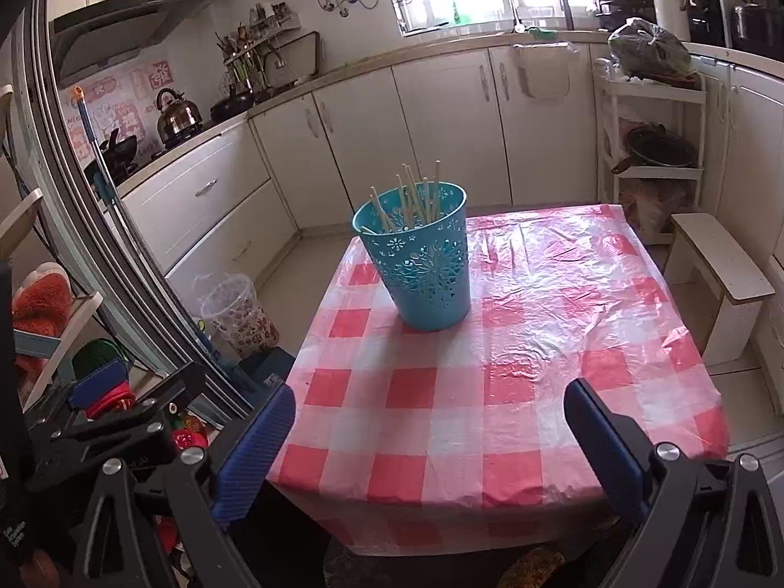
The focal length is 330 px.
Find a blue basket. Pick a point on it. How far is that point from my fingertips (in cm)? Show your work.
Where the fingertips would meet: at (433, 383), depth ≈ 12.9 cm
Blue basket: at (423, 265), depth ≈ 35.7 cm
Forward = object depth − fingertip depth = 35.7 − 12.9 = 22.8 cm
Right of the fingertips ≈ -0.9 cm
Down from the fingertips ≈ -6.5 cm
Straight-line distance = √(forward² + right² + down²) = √(22.8² + (-0.9)² + (-6.5)²) = 23.7 cm
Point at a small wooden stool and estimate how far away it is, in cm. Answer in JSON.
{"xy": [704, 246], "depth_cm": 64.3}
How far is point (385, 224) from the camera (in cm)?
40.7
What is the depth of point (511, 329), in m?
0.405
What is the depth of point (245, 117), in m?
1.221
